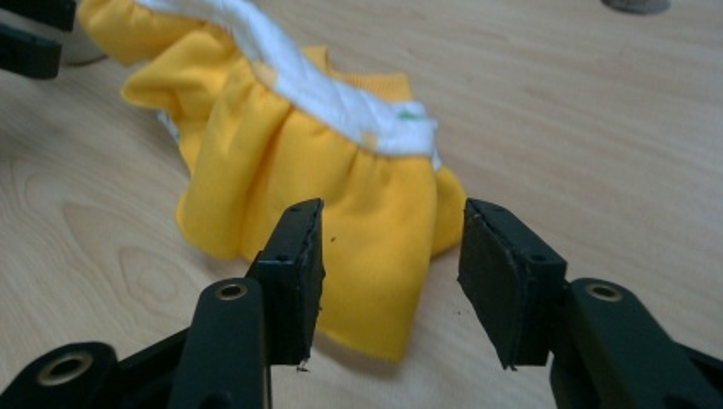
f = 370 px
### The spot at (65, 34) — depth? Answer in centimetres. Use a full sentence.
The distance from the camera to the spot at (65, 34) is 28.3 centimetres.

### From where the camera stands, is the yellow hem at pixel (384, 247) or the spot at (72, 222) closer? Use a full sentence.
Of the yellow hem at pixel (384, 247) and the spot at (72, 222), the shallower in depth is the yellow hem at pixel (384, 247).

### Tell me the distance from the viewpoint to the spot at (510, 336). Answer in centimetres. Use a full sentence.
From the lens, the spot at (510, 336) is about 7.4 centimetres away.

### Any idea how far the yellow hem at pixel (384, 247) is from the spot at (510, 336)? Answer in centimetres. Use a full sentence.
The distance separating the yellow hem at pixel (384, 247) and the spot at (510, 336) is roughly 6.8 centimetres.

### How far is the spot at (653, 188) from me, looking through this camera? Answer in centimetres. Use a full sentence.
The estimated depth of the spot at (653, 188) from the camera is 18.0 centimetres.

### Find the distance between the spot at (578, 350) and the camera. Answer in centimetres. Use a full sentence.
The distance from the camera to the spot at (578, 350) is 6.1 centimetres.

